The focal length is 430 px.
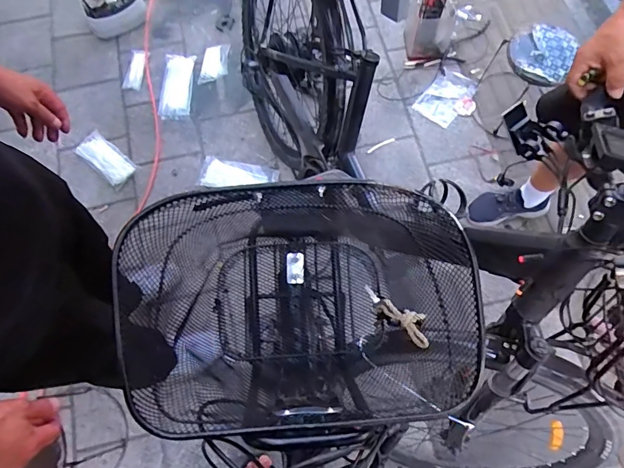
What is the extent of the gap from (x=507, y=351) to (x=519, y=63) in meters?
0.94

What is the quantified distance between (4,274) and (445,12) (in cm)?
155.0

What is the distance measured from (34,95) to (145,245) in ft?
1.49

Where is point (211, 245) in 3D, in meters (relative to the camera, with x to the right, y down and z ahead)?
(-0.131, 0.015, 0.565)

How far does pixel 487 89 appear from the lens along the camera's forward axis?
155.0 cm

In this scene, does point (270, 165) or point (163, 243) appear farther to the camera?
point (270, 165)

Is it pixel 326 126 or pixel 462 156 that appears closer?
pixel 326 126

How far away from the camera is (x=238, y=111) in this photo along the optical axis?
1583 millimetres

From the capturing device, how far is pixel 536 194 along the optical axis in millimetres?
1320

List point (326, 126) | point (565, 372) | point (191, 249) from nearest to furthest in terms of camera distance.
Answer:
point (191, 249), point (565, 372), point (326, 126)

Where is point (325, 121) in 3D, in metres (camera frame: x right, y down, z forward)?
(0.034, -0.283, 1.092)

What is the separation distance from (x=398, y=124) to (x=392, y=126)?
0.02 metres

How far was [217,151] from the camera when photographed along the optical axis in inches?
60.52

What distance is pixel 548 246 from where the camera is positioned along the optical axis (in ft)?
1.93

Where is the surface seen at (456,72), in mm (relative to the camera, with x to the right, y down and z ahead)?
(531, -590, 1588)

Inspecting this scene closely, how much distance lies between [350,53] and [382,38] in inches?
35.85

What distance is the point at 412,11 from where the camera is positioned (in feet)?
5.20

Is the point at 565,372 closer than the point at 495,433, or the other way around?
the point at 565,372

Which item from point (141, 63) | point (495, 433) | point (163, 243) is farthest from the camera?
point (141, 63)

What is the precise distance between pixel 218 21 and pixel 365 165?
33.38 inches

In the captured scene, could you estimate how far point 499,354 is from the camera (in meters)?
0.77

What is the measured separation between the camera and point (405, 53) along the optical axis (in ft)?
5.51

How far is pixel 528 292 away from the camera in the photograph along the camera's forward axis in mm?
639
